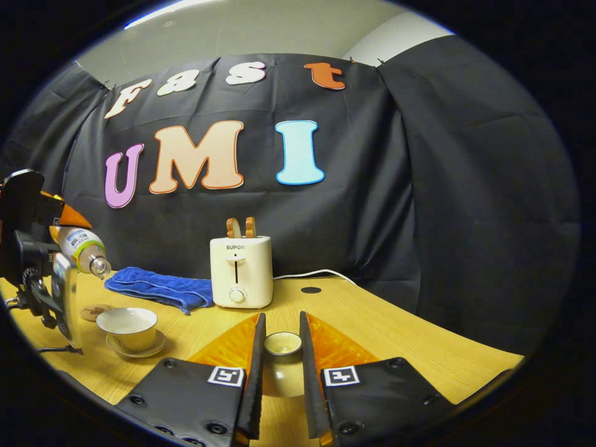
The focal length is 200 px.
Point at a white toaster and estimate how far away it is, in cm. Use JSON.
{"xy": [240, 271], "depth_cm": 40.2}
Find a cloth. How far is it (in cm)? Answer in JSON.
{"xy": [161, 288], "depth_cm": 41.3}
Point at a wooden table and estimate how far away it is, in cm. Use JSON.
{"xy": [384, 338], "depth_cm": 23.7}
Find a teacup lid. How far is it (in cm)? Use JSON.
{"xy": [282, 366], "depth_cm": 9.5}
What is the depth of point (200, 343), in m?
0.248
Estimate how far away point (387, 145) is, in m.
0.647
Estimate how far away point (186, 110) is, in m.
0.670
